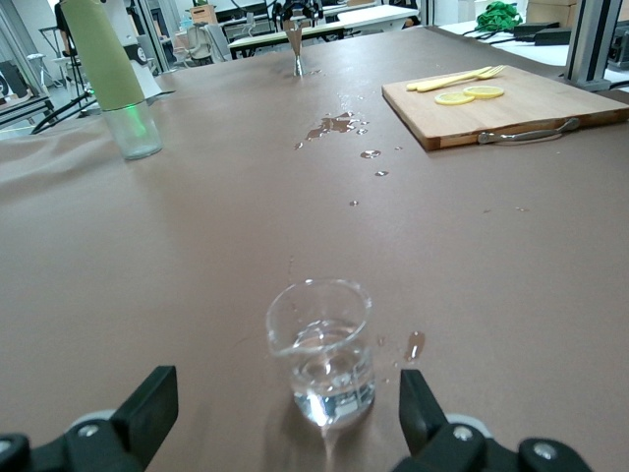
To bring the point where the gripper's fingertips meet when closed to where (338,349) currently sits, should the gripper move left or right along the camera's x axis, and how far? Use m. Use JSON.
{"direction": "right", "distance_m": 0.021}

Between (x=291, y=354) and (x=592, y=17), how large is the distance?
2.152ft

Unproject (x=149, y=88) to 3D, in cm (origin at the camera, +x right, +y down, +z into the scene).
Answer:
(-49.0, -43.8, 110.7)

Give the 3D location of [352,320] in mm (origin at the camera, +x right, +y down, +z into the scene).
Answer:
(22, 51, 236)

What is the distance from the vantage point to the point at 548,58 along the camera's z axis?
0.761 metres

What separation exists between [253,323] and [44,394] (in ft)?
0.435

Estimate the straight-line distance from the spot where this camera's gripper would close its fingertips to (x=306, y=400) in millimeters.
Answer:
27

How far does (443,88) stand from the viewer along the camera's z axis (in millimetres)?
627

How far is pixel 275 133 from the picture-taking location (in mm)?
629

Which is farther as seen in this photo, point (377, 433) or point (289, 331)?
point (289, 331)

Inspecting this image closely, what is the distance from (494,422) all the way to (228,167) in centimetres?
44.5

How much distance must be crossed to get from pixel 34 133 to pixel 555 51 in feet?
4.017

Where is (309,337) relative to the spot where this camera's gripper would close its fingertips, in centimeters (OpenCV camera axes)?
(0.6, 0.0, 6.4)

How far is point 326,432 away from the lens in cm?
18.4

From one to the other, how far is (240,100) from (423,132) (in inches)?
22.44

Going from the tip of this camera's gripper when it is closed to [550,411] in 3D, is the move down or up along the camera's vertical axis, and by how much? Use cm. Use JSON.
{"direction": "down", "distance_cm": 2.1}

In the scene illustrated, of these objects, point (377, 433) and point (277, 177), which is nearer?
point (377, 433)

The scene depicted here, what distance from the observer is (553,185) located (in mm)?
348

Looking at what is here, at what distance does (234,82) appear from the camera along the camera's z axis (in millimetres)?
1148

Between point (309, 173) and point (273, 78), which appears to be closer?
point (309, 173)

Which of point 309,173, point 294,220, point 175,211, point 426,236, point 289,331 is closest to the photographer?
point 289,331

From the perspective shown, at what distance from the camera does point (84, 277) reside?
1.118 ft

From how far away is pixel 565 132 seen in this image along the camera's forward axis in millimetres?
446

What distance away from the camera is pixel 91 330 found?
276mm

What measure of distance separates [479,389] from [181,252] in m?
0.271

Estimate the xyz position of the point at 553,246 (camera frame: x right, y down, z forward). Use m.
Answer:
(0.172, 0.006, 0.275)

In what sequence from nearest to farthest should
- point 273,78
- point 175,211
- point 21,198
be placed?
point 175,211, point 21,198, point 273,78
